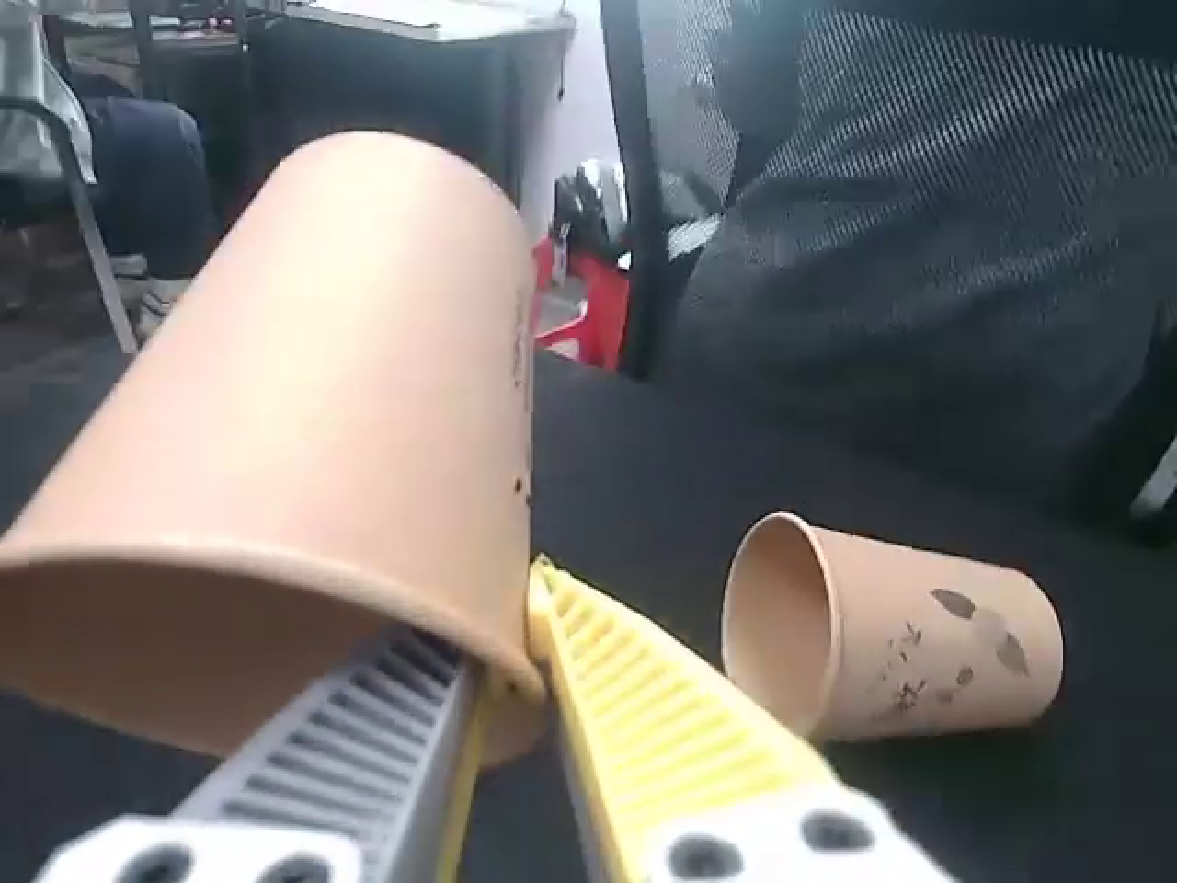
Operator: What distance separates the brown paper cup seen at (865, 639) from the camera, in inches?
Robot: 9.1 inches
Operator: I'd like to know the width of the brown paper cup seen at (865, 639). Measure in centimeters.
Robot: 5.8 centimeters
